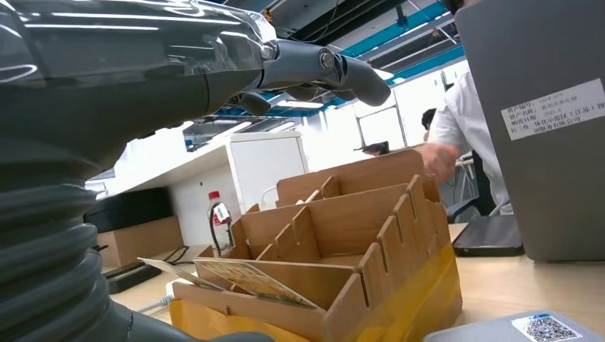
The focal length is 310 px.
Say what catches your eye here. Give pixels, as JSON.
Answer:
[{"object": "box", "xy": [372, 242]}]

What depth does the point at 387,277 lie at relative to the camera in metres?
0.18
